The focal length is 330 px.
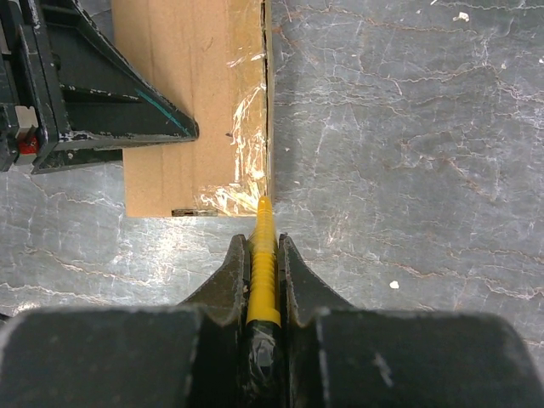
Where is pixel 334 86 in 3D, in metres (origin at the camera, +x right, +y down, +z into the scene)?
(0.047, -0.087, 0.245)

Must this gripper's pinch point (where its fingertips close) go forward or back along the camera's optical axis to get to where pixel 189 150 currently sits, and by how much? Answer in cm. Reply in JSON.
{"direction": "forward", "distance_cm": 5.8}

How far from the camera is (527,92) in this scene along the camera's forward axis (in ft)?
0.781

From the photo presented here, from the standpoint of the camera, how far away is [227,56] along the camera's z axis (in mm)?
200

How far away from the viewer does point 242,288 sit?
9.1cm

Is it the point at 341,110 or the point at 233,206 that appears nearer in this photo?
the point at 233,206

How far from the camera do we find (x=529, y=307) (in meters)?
0.259

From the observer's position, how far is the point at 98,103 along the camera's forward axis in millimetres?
167

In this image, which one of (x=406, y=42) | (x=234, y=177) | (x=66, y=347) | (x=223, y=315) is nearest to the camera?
(x=66, y=347)

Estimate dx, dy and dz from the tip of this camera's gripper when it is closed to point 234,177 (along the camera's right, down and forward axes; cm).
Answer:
(-2.0, -3.5, 5.7)

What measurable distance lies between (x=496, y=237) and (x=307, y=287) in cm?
23.1

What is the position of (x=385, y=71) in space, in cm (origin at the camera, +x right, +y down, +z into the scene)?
(8.4, -9.7, 24.1)

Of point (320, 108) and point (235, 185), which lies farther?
point (320, 108)

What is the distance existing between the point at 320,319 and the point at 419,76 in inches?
9.80

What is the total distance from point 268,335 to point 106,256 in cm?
23.4

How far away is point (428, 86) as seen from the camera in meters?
0.241

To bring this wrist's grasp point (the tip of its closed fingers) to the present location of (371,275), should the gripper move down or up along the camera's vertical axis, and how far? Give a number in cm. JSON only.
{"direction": "down", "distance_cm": 3.8}

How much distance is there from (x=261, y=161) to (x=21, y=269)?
232 mm

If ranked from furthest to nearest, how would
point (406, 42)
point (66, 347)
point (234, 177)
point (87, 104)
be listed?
point (406, 42) → point (234, 177) → point (87, 104) → point (66, 347)

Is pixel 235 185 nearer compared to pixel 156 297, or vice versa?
pixel 235 185

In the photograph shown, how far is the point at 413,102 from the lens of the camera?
243 mm

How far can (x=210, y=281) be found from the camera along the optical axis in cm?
9.6

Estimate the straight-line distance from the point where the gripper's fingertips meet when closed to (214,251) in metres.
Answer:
0.126

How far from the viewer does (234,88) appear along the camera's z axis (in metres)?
0.202

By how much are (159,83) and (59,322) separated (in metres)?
0.196

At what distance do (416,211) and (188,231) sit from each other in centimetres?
17.8

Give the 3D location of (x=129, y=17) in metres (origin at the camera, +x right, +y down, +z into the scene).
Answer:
(-0.085, -0.113, 0.199)
